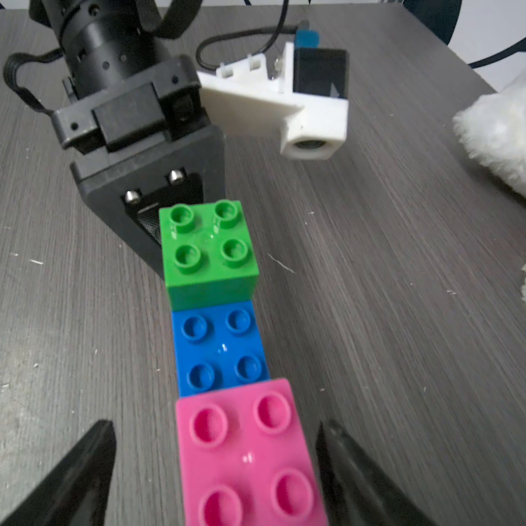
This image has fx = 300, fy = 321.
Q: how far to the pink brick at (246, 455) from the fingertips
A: Around 2 cm
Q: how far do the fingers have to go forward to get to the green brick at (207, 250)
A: Around 3 cm
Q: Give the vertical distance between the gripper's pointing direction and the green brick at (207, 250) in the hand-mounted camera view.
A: 5 cm up
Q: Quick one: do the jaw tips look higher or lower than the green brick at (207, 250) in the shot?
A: Lower
